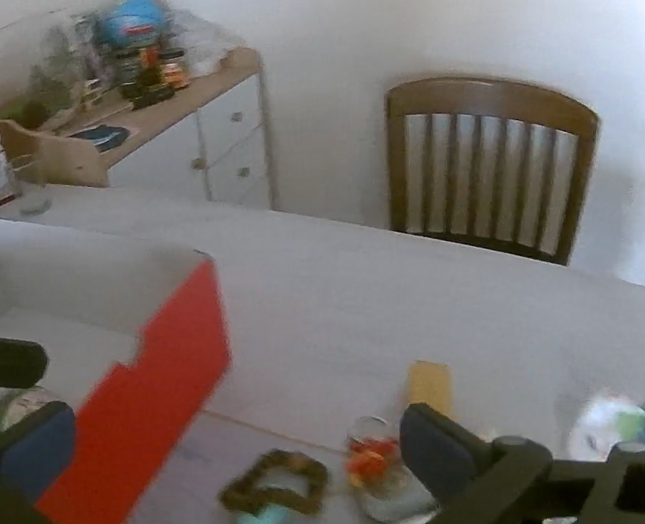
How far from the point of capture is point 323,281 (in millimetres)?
555

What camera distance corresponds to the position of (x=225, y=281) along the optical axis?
0.561 m

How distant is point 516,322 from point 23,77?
90.7 centimetres

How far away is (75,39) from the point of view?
3.209 ft

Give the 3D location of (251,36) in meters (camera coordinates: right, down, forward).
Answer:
(-0.155, -0.531, 1.221)

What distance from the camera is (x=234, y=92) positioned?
115.2 centimetres

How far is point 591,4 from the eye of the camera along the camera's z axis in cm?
94.0

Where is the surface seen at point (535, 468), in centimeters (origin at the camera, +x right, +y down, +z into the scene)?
(3.6, 3.3, 8.2)

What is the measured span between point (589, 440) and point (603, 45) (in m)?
0.939

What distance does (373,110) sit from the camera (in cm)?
123.1

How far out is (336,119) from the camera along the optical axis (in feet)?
4.170

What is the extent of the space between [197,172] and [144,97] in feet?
0.603

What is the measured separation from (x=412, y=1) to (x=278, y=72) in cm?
36.3

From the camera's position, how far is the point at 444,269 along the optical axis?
22.16 inches

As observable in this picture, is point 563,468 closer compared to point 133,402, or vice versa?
point 563,468

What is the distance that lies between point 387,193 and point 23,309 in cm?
95.5

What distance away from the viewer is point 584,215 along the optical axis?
1187 mm

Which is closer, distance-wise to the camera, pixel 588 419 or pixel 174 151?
pixel 588 419

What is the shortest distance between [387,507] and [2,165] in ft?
2.365

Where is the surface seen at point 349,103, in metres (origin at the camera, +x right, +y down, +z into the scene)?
(0.067, -0.363, 1.240)

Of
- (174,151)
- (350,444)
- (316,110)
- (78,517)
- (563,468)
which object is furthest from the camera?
(316,110)

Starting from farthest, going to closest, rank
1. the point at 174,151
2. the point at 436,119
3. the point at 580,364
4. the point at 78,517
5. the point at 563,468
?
the point at 436,119 → the point at 174,151 → the point at 580,364 → the point at 78,517 → the point at 563,468

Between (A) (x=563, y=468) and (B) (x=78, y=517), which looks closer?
(A) (x=563, y=468)
